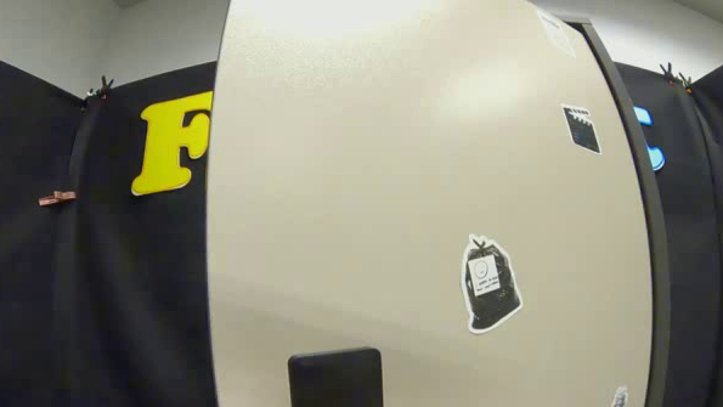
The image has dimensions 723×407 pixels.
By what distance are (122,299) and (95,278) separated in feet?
0.362

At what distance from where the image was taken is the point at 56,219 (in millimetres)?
860

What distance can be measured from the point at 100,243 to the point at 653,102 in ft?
5.313

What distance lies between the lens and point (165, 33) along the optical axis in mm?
1154

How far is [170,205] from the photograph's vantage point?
88.3 cm

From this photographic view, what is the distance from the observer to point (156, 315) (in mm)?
807

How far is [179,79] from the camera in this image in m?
0.992

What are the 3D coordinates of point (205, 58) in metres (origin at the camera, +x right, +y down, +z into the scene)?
(-0.455, -0.536, 1.088)

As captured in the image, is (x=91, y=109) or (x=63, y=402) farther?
(x=91, y=109)

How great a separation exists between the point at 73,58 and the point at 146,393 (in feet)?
4.008

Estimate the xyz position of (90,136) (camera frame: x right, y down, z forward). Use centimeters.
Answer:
(-77.9, -28.3, 97.4)

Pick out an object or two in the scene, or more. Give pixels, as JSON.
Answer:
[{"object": "pale shoe cabinet door", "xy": [416, 208]}]

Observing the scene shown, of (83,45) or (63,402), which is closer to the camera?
(63,402)

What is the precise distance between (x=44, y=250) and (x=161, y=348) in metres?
0.451

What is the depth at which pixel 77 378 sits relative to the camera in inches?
29.60

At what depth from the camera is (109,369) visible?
2.520 ft

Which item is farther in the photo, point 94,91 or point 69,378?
point 94,91

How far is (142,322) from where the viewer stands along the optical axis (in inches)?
31.63
